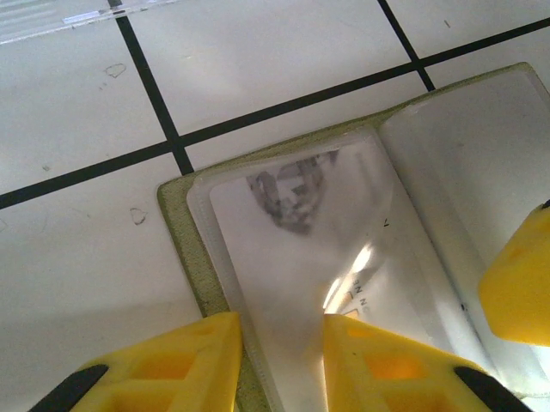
> If you stood in front of the camera facing into its lens, which hand would be on the side of the card holder seen at (185,249): right or left?
(A) left (B) right
B
> If you read the photo like a line of Hebrew text, does the card holder seen at (185,249) come before or after the middle?
(A) after (B) before
A
